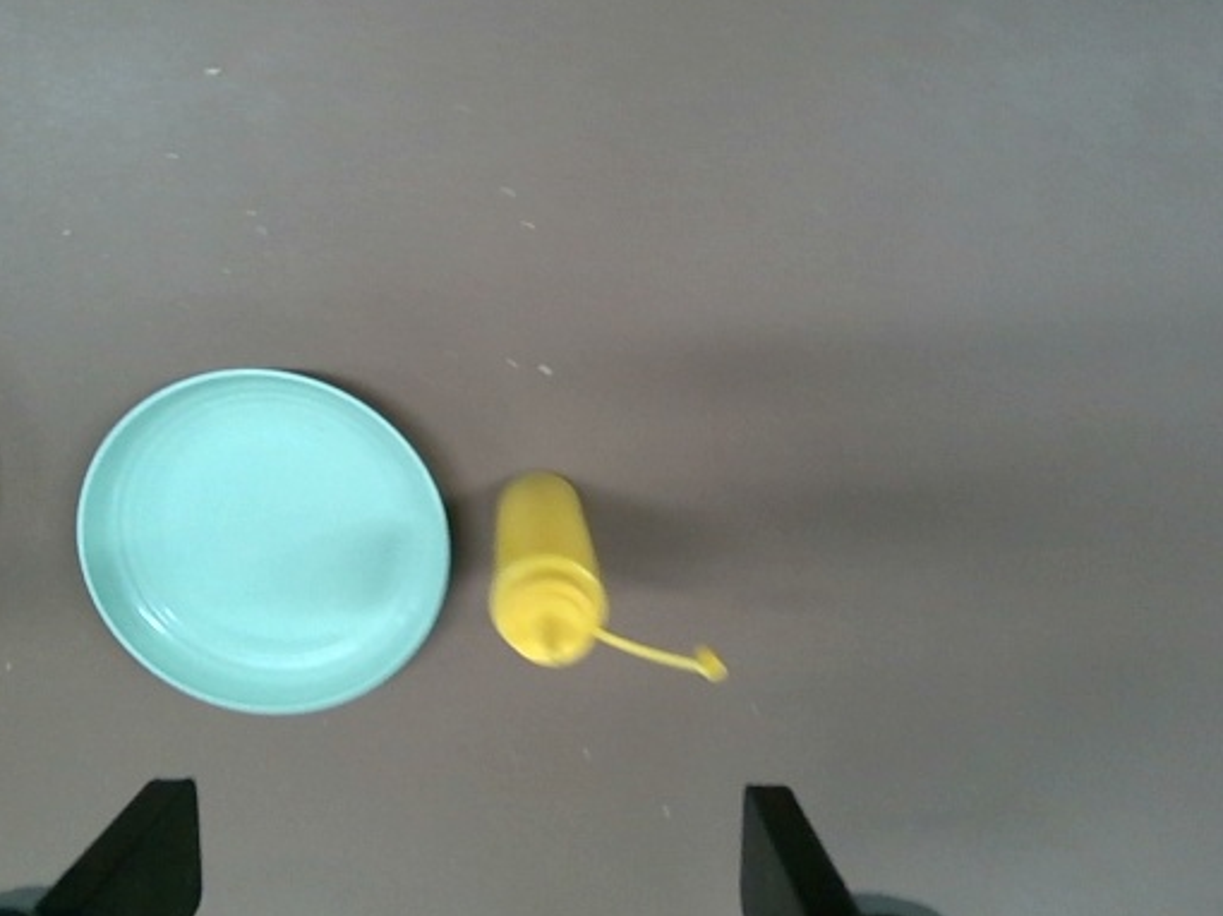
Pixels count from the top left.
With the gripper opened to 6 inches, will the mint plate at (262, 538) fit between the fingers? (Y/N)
N

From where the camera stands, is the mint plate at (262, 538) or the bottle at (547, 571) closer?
bottle

